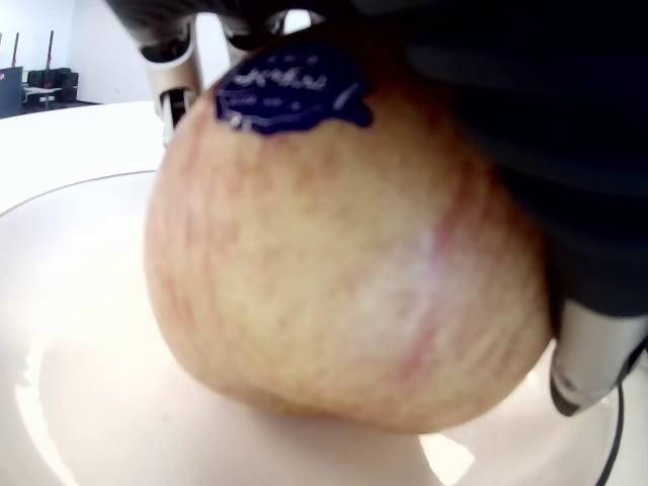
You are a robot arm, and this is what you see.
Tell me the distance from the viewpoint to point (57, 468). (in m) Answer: Roughly 0.068 metres from the viewpoint.
